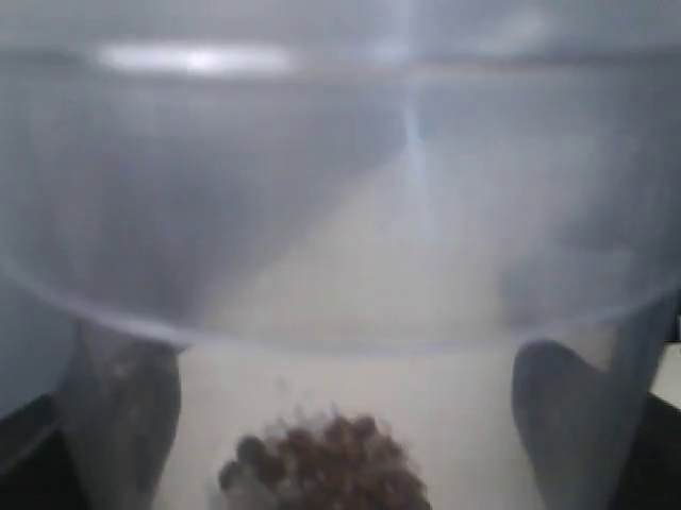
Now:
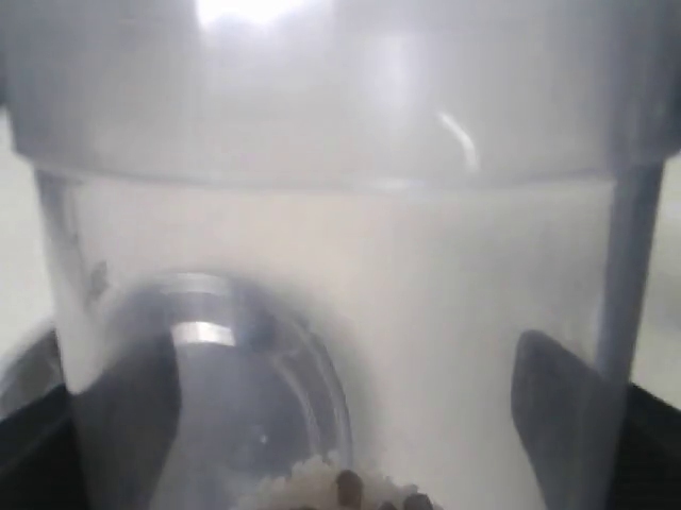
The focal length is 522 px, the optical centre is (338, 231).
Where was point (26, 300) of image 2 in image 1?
out of view
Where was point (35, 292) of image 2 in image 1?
out of view
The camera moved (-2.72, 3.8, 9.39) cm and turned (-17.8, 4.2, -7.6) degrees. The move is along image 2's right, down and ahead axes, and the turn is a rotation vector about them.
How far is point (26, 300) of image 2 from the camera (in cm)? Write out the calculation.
Match in image 1: out of view, so can't triangulate
Depth ≈ 43.8 cm
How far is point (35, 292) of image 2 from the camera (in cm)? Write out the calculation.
Match in image 1: out of view, so can't triangulate
Depth ≈ 44.3 cm
